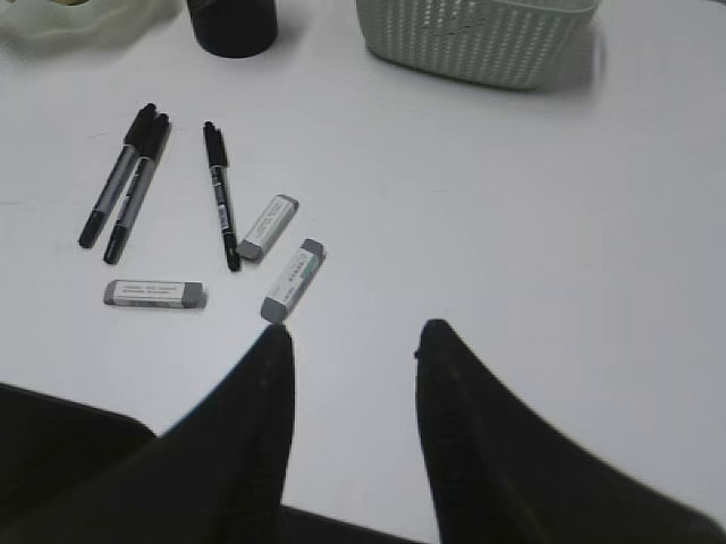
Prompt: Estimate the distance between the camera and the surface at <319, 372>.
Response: 340 millimetres

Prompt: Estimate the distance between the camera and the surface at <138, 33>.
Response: 493 millimetres

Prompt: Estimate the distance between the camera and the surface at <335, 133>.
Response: 444 millimetres

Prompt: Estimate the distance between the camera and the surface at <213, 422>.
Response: 81 millimetres

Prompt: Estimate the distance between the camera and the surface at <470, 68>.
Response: 467 millimetres

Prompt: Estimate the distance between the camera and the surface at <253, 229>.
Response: 380 millimetres

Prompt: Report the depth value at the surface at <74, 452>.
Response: 310 millimetres

